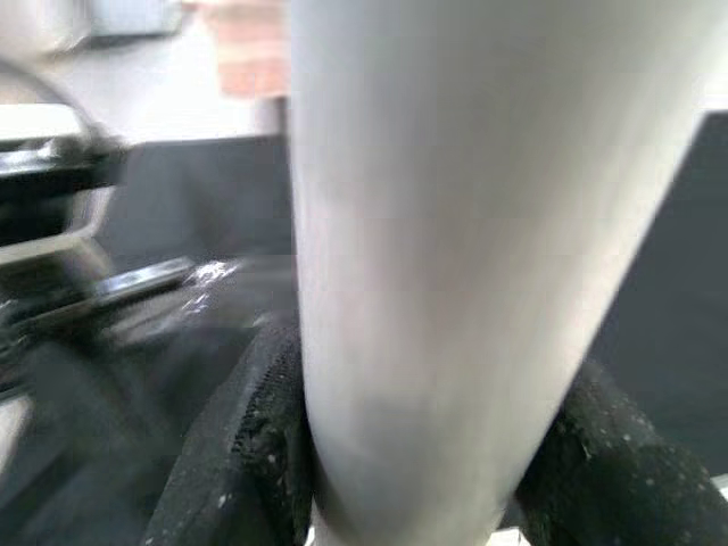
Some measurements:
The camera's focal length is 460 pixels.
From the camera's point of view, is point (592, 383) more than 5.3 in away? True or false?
False
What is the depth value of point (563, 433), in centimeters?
6.2 cm
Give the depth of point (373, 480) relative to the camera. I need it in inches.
2.4 in
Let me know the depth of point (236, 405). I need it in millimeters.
64 mm
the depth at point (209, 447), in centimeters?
5.9 cm
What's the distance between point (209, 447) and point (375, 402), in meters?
0.023 m
